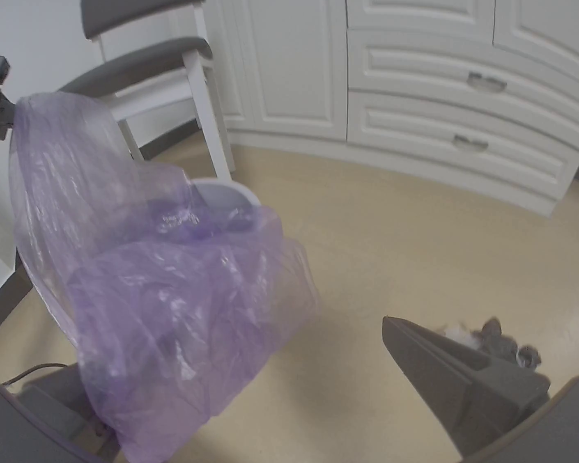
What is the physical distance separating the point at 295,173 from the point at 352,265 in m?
0.41

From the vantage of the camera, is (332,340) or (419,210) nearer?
(332,340)

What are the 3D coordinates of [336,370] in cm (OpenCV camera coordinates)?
(7.7, 22.6, 31.0)

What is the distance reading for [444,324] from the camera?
332mm

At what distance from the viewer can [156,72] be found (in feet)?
0.81

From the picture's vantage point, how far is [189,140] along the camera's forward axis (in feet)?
3.67

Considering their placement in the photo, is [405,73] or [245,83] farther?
[245,83]

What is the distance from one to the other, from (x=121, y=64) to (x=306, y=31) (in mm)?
555

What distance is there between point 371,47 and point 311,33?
189 mm

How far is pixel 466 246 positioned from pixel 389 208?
22.9 centimetres

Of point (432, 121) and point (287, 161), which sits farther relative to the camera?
point (287, 161)

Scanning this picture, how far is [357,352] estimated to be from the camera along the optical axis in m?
0.33

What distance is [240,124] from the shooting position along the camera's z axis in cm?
87.2

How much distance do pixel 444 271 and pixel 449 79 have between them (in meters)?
0.50

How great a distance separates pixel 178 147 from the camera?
1.07 m

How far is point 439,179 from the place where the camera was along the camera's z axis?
0.63 metres

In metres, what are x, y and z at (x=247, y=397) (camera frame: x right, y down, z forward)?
(-0.065, 0.267, 0.290)

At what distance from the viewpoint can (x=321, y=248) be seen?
491 millimetres

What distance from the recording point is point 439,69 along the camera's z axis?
0.40 metres

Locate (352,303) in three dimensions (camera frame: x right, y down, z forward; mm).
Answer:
(121, 139, 390)

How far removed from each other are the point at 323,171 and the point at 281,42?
1.537 ft

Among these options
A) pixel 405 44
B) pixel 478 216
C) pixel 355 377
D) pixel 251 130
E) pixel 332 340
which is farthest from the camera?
pixel 251 130

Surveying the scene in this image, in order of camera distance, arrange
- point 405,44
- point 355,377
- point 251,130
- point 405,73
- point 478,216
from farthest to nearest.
point 251,130 > point 478,216 > point 405,73 > point 405,44 > point 355,377
